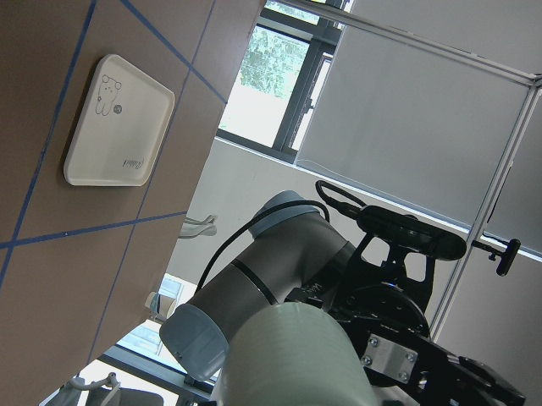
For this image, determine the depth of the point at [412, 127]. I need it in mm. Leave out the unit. 2433
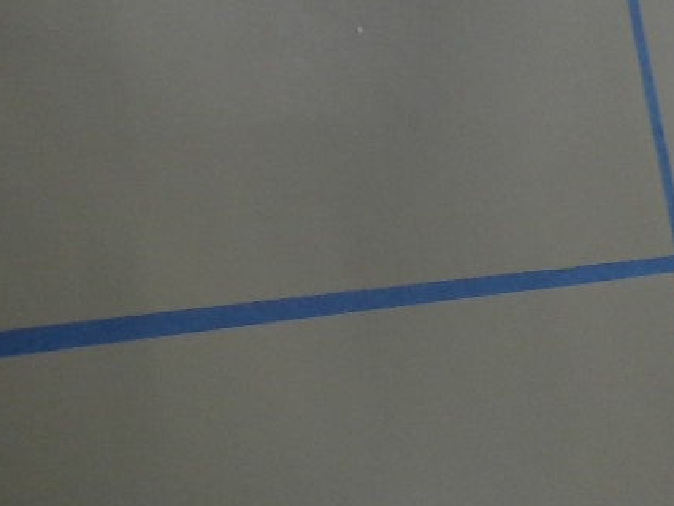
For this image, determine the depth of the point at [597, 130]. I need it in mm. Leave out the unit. 440
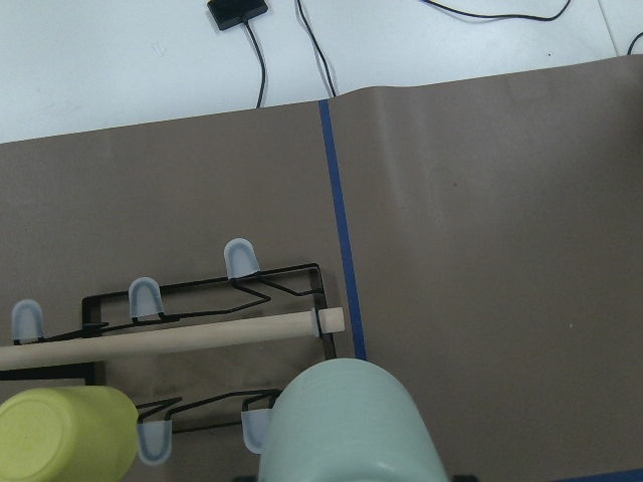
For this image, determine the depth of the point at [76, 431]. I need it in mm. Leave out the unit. 281
